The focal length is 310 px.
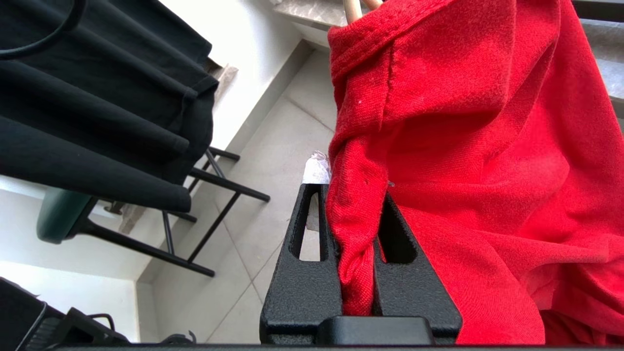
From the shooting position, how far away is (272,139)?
1.433 meters

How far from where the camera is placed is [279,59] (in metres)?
1.457

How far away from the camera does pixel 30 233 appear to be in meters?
1.219

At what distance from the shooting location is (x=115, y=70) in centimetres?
54.9

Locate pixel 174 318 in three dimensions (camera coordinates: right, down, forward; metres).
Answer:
(-0.628, 0.639, 1.420)

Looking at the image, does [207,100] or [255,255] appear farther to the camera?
[255,255]

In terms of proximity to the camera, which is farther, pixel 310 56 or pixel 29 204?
pixel 310 56

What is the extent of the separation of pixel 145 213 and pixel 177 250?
0.826ft

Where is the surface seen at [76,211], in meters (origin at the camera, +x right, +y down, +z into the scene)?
(-0.687, 0.102, 0.912)

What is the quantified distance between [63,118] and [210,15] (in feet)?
3.093

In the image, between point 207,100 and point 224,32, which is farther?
point 224,32

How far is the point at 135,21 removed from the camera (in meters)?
0.606

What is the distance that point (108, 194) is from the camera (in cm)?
48.7

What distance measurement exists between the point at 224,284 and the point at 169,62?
3.049ft

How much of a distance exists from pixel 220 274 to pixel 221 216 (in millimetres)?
259

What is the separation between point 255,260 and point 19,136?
892 millimetres

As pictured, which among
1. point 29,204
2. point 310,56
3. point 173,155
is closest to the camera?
point 173,155

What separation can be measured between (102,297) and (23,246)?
0.366m

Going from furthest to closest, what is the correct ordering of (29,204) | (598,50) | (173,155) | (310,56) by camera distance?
(310,56) > (29,204) > (173,155) > (598,50)

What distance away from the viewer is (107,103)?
49.7 cm

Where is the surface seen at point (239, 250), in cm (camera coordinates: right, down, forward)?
(-30.1, 30.3, 128.9)

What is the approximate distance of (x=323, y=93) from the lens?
1311 mm

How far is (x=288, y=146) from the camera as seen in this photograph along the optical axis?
4.364ft
